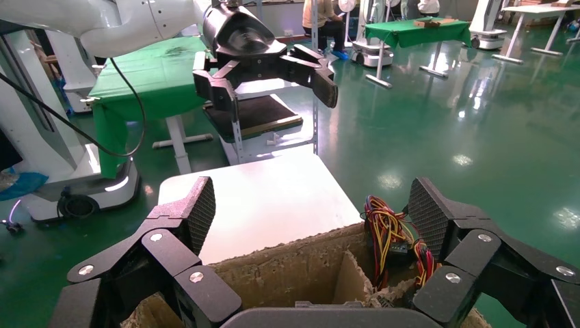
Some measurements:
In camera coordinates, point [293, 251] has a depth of 43.6 cm.
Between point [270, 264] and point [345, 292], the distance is 13.0 cm.
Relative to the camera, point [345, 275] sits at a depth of 45.5 cm.
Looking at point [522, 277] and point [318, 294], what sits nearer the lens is point [522, 277].
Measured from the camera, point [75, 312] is 7.0 cm away.
